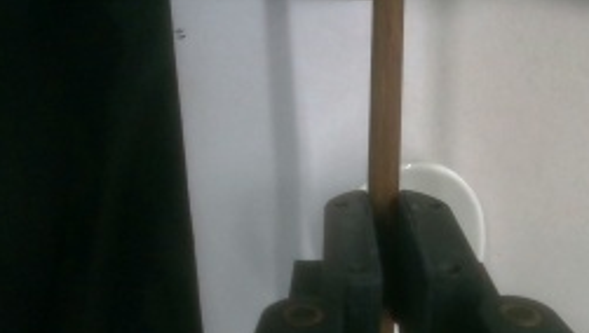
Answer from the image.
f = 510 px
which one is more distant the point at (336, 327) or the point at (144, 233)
That's the point at (144, 233).
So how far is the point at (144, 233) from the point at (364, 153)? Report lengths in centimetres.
About 7.7 centimeters apart.
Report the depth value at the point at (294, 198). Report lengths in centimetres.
It's roughly 14.9 centimeters from the lens.
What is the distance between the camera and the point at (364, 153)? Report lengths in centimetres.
Roughly 15.0 centimeters.
